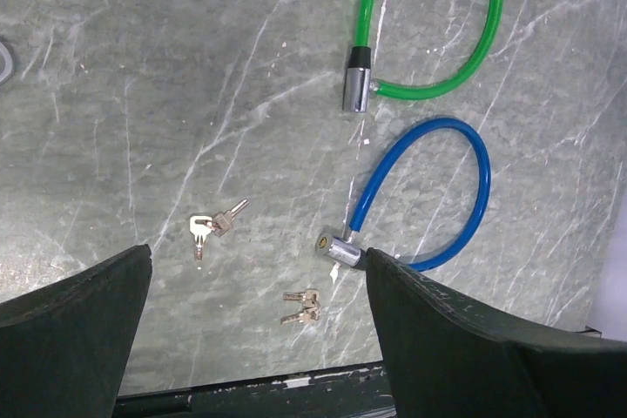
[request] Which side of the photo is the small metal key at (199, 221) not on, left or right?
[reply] Right
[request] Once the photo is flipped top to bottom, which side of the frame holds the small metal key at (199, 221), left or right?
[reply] Left
